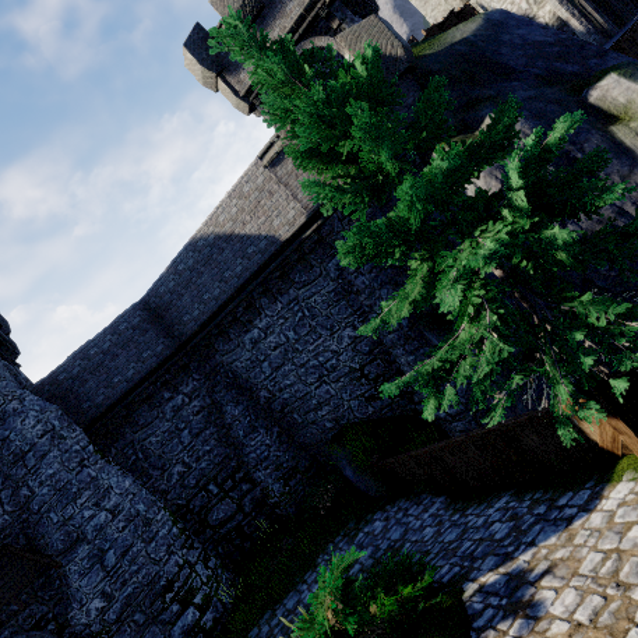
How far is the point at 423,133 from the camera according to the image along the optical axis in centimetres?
814

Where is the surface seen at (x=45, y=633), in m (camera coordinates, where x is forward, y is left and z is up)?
(14.03, 8.57, -9.69)

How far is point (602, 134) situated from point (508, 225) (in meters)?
6.73

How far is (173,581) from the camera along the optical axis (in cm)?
1499

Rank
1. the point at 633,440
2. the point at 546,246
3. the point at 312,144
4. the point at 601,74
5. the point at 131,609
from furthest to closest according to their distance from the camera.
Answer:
the point at 131,609 > the point at 601,74 > the point at 312,144 > the point at 633,440 > the point at 546,246

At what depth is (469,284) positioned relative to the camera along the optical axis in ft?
23.3

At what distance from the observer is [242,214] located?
14746 mm

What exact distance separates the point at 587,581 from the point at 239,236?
12.5 m

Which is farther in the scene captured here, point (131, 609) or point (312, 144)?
point (131, 609)

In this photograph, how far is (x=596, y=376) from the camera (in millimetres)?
6222

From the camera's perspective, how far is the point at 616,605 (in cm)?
522

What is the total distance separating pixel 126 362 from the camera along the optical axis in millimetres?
17813

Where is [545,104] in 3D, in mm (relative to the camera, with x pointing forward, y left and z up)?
(11836, -5835, 5660)

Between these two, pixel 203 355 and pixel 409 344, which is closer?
pixel 409 344

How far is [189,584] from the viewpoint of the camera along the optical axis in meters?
15.2

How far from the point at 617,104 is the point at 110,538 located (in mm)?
18919

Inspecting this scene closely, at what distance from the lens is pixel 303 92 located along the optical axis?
745cm

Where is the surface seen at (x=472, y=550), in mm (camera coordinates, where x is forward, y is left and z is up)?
(8207, -2514, -3837)

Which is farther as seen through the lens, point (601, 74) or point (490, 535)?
point (601, 74)

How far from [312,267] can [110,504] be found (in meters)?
10.4

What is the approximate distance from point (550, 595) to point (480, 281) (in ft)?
14.4

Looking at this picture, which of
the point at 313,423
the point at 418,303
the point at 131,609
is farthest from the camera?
the point at 313,423

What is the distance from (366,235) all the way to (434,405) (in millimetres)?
2861
